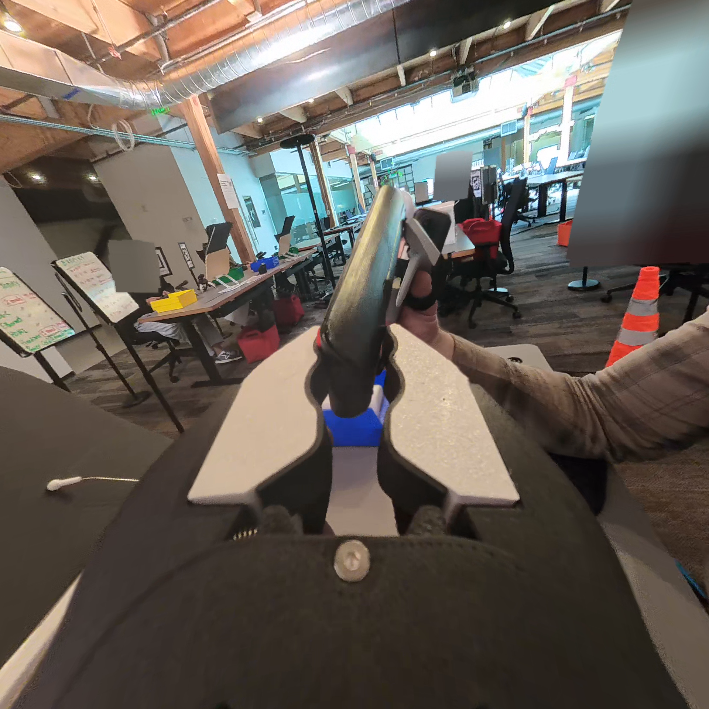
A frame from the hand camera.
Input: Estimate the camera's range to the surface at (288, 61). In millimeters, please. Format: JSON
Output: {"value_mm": 3481}
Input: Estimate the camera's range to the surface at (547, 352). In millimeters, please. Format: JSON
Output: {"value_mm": 1958}
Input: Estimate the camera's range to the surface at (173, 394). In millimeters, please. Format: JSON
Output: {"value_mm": 2739}
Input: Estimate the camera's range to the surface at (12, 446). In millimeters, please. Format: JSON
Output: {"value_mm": 316}
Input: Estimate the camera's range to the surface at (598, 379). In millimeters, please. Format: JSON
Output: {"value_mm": 397}
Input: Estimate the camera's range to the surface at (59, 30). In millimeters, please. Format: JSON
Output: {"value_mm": 3066}
